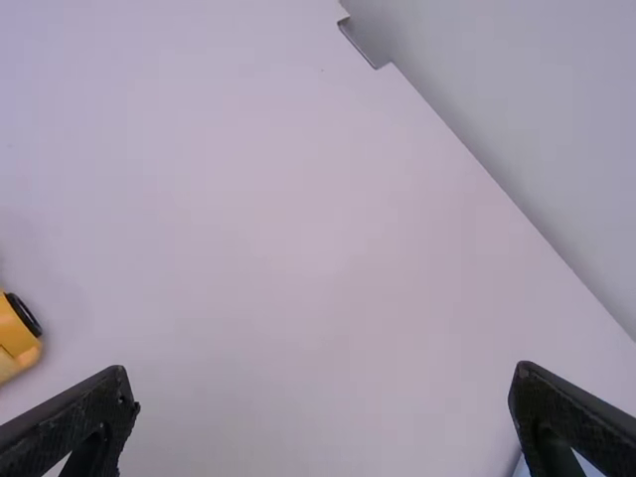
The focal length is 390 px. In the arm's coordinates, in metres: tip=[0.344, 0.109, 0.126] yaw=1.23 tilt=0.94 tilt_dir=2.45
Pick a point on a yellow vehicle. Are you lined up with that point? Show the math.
Yellow vehicle: at (15, 339)
Spot straight below the gripper: (208, 401)
Error right in the picture ≈ -0.097 m
Error up in the picture ≈ 0.025 m
Picture right, in the arm's axes = (cos(yaw), sin(yaw)) = (cos(1.23), sin(1.23)) = (0.334, 0.942)
Picture up, in the arm's axes = (-sin(yaw), cos(yaw)) = (-0.942, 0.334)
Move = error right × picture right + error up × picture up = -0.097 × (0.334, 0.942) + 0.025 × (-0.942, 0.334) = (-0.056, -0.083) m
New position = tip + move = (0.344, 0.109) + (-0.056, -0.083) = (0.288, 0.026) m
Distance to move = √((-0.056)² + (-0.083)²) = 0.100 m
Lined up (within 0.02 m)? 0.100 ≥ 0.02, so no
